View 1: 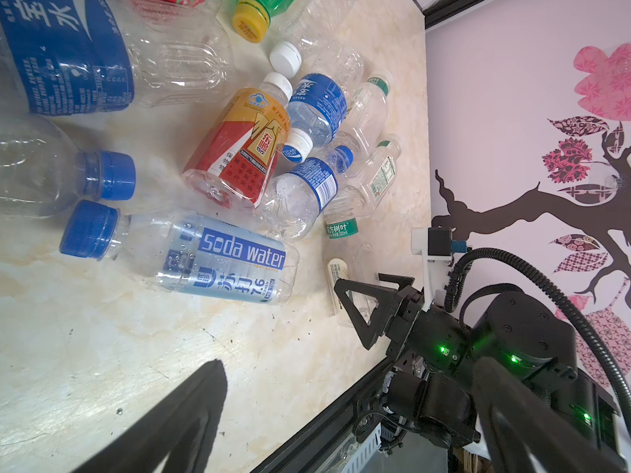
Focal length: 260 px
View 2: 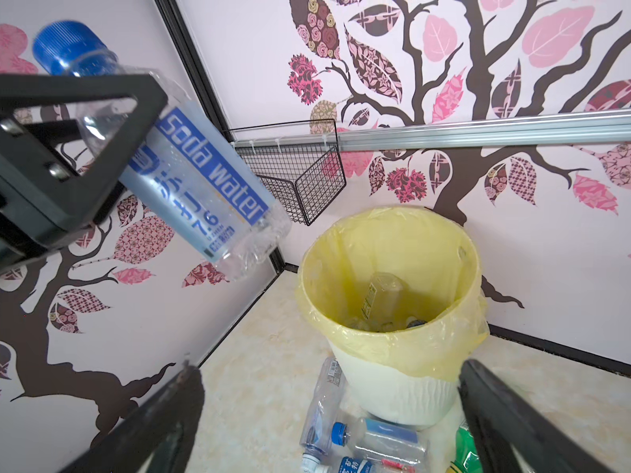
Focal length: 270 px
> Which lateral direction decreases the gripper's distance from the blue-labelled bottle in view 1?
Left.
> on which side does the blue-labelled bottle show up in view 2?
Left.
